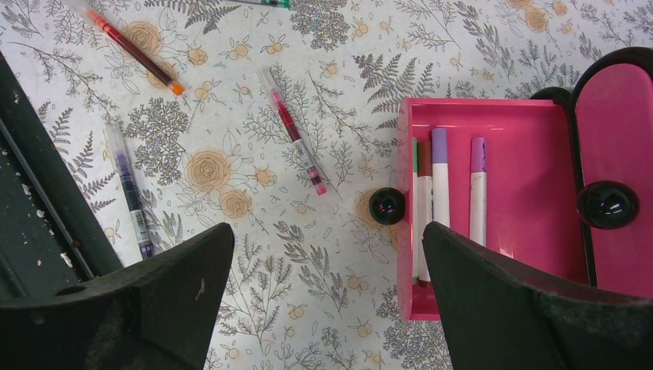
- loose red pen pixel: (294, 135)
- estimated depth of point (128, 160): 31.2 centimeters.
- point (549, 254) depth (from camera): 27.9 centimeters.
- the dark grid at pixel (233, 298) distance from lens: Not in the image.
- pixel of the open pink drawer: (508, 193)
